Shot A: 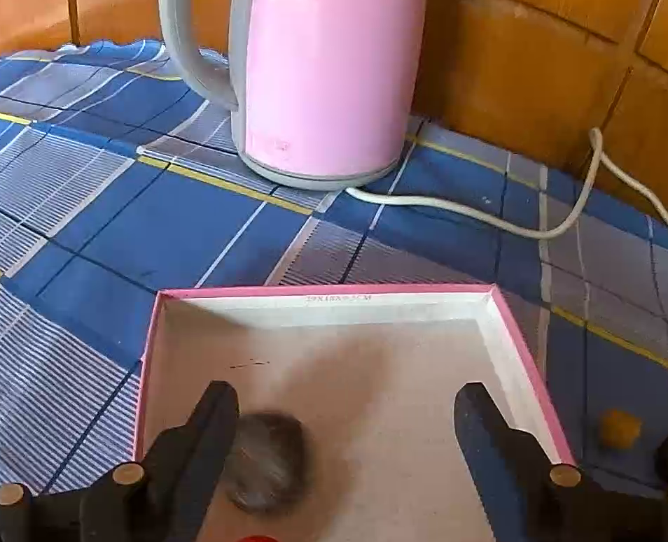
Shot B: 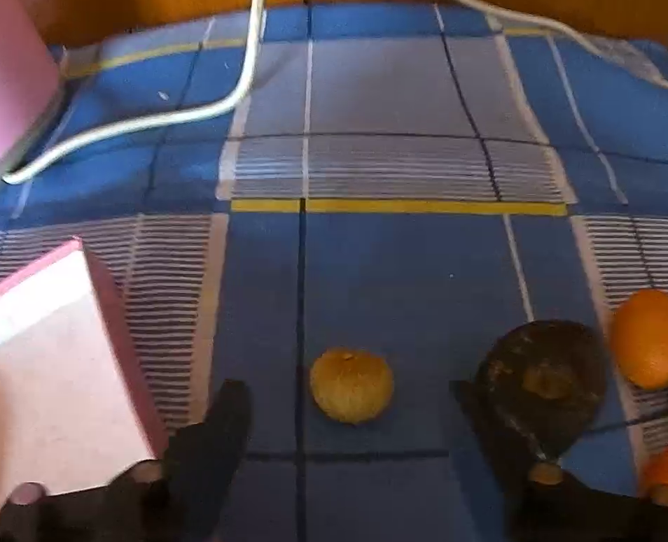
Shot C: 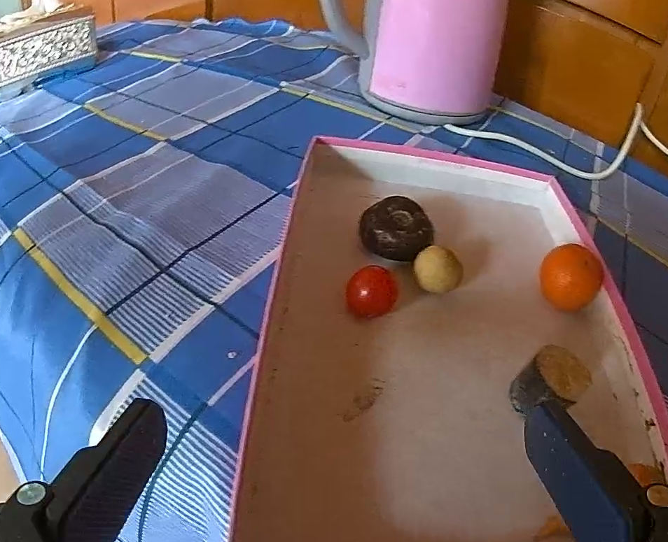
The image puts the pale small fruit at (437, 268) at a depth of 0.220 m.
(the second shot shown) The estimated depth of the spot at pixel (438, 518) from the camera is 0.126 m.
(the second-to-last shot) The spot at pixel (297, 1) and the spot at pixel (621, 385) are 0.358 m apart.
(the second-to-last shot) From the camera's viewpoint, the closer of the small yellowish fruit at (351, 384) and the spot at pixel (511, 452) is the spot at pixel (511, 452).
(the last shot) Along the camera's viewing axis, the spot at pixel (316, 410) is 0.179 m out.
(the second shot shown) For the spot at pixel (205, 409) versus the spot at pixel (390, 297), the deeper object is the spot at pixel (390, 297).
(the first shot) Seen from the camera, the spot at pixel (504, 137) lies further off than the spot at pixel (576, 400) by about 0.209 m.
